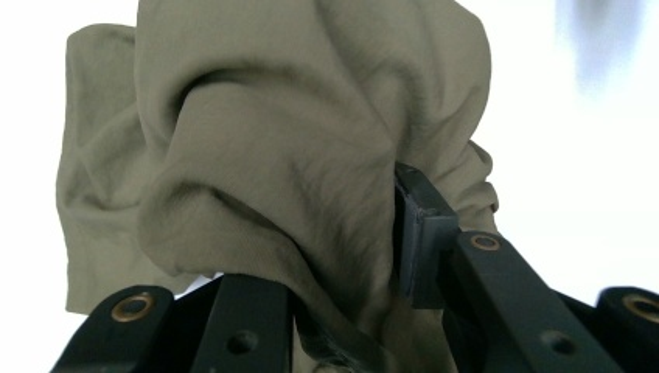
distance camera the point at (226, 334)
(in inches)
The depth is 2.2 in.

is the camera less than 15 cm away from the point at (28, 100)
No.

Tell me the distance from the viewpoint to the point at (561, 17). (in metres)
0.223 m from the camera.

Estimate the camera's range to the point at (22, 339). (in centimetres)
Roughly 25.3 cm.

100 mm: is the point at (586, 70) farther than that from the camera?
Yes.

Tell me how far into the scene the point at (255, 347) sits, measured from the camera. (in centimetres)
Looks like 5.2 cm.

